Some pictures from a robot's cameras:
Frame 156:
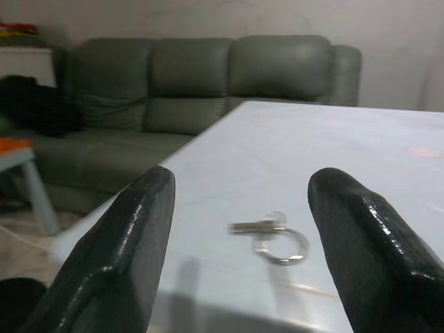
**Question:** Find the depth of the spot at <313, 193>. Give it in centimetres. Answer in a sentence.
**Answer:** The spot at <313, 193> appears at a camera distance of 10.2 centimetres.

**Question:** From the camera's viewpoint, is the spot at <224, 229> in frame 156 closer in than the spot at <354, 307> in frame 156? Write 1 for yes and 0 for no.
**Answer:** 0

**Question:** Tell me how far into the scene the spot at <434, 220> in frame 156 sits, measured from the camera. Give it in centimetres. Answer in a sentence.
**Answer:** The range from the camera to the spot at <434, 220> in frame 156 is 26.1 centimetres.

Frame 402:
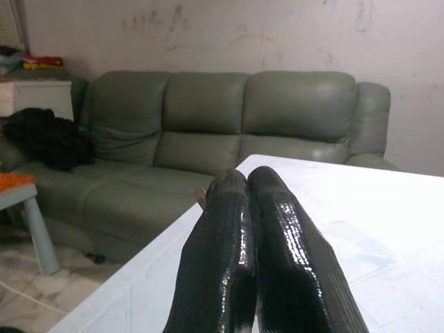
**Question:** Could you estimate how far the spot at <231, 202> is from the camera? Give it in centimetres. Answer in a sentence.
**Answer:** Looking through the camera, the spot at <231, 202> is about 7.1 centimetres away.

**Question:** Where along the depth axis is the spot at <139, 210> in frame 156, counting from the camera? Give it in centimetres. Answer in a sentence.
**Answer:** From the lens, the spot at <139, 210> in frame 156 is about 7.0 centimetres away.

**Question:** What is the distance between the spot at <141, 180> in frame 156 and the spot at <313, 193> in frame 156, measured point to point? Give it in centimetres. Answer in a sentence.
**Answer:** The distance separating the spot at <141, 180> in frame 156 and the spot at <313, 193> in frame 156 is roughly 6.0 centimetres.

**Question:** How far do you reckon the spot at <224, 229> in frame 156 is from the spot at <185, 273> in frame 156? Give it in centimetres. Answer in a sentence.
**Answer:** The distance separating the spot at <224, 229> in frame 156 and the spot at <185, 273> in frame 156 is roughly 5.8 centimetres.

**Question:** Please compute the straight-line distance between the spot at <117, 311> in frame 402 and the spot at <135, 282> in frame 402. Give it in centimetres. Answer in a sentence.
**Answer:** The straight-line distance between the spot at <117, 311> in frame 402 and the spot at <135, 282> in frame 402 is 3.9 centimetres.

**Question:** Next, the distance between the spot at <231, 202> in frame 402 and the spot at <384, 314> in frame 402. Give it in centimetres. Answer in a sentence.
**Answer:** The Euclidean distance from the spot at <231, 202> in frame 402 to the spot at <384, 314> in frame 402 measures 27.8 centimetres.

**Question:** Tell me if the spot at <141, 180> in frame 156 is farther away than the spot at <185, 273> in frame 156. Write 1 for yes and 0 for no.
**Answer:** 0

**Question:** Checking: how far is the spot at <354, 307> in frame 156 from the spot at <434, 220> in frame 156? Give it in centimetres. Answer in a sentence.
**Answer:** Between the spot at <354, 307> in frame 156 and the spot at <434, 220> in frame 156, the distance is 24.8 centimetres.

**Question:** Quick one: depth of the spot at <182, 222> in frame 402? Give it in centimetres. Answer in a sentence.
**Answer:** The spot at <182, 222> in frame 402 sits 42.9 centimetres from the camera.

